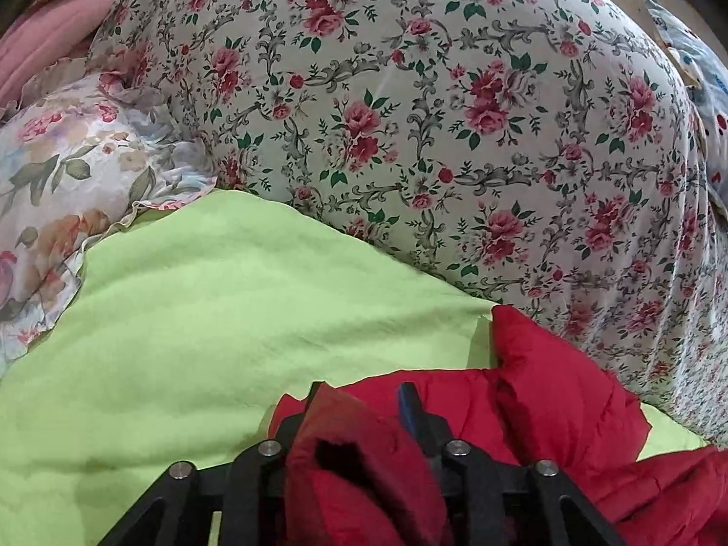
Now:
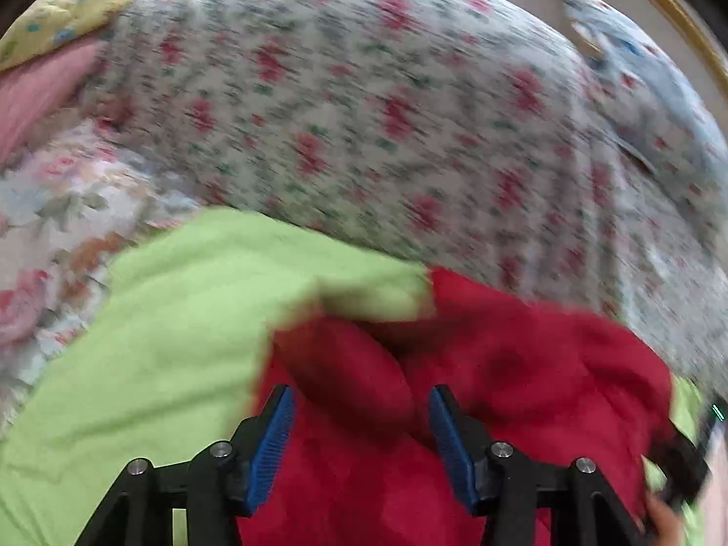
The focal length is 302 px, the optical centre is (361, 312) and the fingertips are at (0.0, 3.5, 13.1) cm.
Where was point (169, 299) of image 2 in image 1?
[152, 307]
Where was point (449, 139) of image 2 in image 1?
[548, 144]
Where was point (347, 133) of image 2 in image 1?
[416, 110]
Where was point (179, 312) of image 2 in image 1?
[162, 327]
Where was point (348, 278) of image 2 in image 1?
[392, 307]
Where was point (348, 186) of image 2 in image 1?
[406, 182]
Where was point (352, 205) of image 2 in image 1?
[407, 208]
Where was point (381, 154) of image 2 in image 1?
[458, 146]
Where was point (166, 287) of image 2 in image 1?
[152, 288]
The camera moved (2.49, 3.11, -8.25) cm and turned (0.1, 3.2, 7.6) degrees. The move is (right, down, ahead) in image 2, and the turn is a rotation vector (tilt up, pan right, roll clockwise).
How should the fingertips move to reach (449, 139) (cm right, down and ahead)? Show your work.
Same point in image 1: (548, 144)
Lens distortion: too large to triangulate
Estimated depth ≈ 25.9 cm
Right of the camera ≈ 8.9 cm
Down from the camera ≈ -17.5 cm
Offset = (right, down, depth) − fingertips = (8.9, -17.5, 25.9) − (0.0, 3.5, 13.1) = (8.9, -21.0, 12.8) cm
Is that point where the fingertips would close? no
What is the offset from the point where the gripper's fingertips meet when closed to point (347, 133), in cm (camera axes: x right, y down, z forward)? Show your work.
Same point in image 1: (416, 110)
Lens distortion: too large to triangulate
Estimated depth ≈ 26.9 cm
Right of the camera ≈ -1.5 cm
Down from the camera ≈ -18.3 cm
Offset = (right, down, depth) − fingertips = (-1.5, -18.3, 26.9) − (0.0, 3.5, 13.1) = (-1.5, -21.8, 13.8) cm
Is that point where the fingertips would close? no
